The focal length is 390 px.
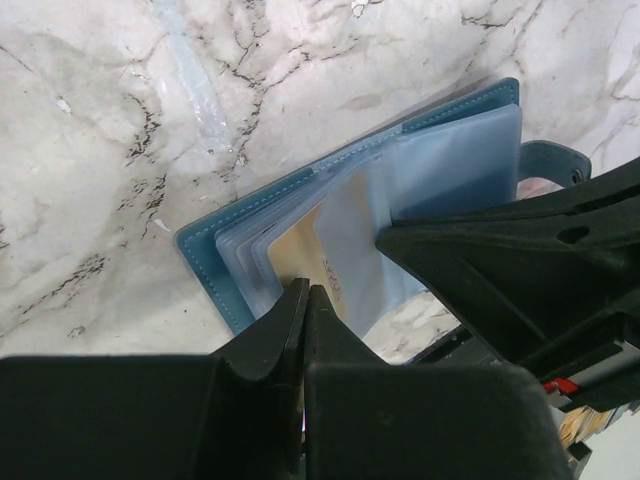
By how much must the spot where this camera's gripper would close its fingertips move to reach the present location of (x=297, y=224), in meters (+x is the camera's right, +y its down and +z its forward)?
(-0.003, -0.026, -0.005)

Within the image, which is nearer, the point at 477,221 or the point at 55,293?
the point at 55,293

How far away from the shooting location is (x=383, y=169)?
16.4 cm

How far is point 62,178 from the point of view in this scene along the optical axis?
0.12 metres

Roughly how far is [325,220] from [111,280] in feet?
0.27

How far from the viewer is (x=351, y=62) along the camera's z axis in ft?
0.47

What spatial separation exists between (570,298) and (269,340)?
0.12 m

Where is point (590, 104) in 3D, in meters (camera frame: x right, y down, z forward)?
(0.156, -0.082, 0.226)

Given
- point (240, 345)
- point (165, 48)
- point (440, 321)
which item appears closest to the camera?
point (240, 345)

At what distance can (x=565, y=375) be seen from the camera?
14.1 cm

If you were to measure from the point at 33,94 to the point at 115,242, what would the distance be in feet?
0.16

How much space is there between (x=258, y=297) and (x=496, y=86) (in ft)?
0.44

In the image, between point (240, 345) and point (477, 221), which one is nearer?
point (240, 345)

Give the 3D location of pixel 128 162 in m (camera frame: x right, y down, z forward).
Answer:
(-0.061, -0.026, 0.123)

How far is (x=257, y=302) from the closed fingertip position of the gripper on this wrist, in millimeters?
21

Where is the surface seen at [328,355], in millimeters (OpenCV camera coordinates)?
(1, 22, 79)

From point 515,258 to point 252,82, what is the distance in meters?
0.12

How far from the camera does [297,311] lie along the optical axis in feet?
0.36

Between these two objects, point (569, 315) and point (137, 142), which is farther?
point (569, 315)

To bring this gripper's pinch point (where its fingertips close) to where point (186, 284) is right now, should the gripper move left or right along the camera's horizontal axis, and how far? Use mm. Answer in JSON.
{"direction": "left", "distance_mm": 48}

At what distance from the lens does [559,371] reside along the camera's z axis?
0.14m

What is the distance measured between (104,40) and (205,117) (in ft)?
0.11

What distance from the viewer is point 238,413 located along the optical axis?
4.7 centimetres

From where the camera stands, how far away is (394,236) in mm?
174

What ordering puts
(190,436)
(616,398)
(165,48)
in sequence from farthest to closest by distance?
(616,398)
(165,48)
(190,436)

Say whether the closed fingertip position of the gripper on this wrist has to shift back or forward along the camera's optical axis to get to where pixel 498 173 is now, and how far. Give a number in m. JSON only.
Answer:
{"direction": "forward", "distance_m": 0.032}

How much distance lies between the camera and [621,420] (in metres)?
0.72
